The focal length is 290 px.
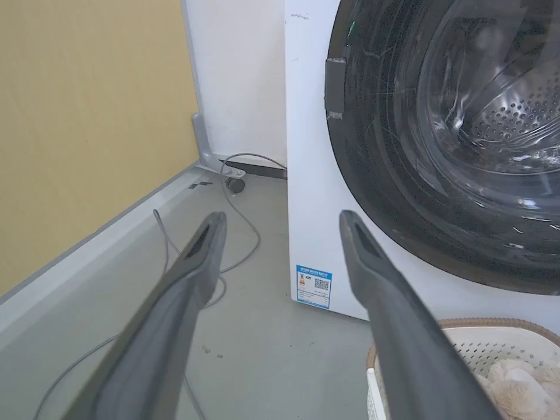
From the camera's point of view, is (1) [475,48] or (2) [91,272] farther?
(2) [91,272]

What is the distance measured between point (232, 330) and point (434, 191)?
1.564 feet

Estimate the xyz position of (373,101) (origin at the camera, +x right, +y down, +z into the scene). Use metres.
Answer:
(0.102, -0.119, 0.306)

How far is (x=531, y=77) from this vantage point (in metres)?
0.294

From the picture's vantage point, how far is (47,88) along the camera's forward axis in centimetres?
60.0

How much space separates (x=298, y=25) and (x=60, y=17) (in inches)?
23.45

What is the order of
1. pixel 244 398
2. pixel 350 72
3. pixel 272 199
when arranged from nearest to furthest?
pixel 350 72 → pixel 244 398 → pixel 272 199

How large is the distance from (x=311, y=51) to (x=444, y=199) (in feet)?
0.797

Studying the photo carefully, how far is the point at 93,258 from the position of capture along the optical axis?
0.791 meters

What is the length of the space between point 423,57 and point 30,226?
0.814 meters

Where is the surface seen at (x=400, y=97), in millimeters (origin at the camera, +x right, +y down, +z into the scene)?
(135, -127, 310)

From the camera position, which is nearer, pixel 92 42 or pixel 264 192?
pixel 92 42

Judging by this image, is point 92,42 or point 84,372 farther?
point 92,42

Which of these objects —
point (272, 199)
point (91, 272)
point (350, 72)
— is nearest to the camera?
point (350, 72)

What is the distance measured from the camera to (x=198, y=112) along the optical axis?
1.043 metres

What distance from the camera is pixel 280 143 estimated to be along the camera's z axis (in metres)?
1.045

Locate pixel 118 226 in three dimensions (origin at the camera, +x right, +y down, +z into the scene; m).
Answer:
(-0.474, 0.047, 0.850)

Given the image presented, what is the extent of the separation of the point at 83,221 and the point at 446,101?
2.749 feet

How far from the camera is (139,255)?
81.6 cm

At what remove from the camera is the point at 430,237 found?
36.5 cm

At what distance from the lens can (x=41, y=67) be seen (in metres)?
0.578

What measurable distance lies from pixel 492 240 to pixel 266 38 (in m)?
0.825

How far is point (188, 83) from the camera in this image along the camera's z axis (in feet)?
3.175
